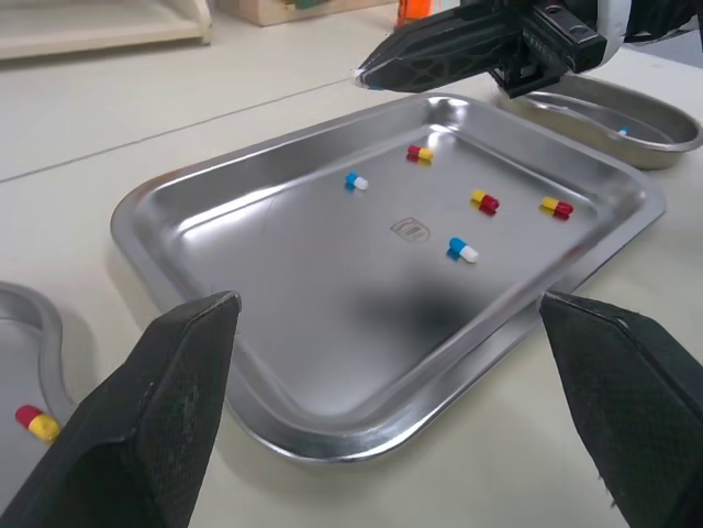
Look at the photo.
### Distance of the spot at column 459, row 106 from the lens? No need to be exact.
~37 cm

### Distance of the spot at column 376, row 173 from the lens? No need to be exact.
~32 cm

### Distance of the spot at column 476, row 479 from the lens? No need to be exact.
~17 cm

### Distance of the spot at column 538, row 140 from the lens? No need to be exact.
~33 cm

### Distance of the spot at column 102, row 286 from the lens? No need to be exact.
~22 cm

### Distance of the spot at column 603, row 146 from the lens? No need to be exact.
~35 cm

